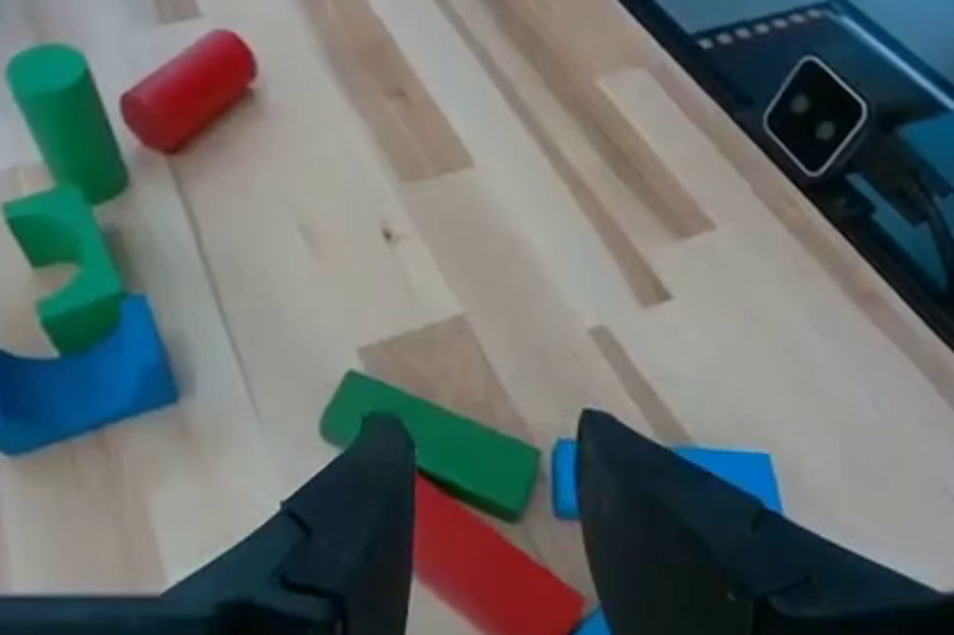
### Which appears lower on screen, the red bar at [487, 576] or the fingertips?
The red bar at [487, 576].

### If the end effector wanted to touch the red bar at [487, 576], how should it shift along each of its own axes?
Right 0.3 inches; down 3.8 inches; forward 3.6 inches.

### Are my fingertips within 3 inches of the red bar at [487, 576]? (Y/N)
N.

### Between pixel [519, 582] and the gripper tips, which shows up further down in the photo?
Pixel [519, 582].

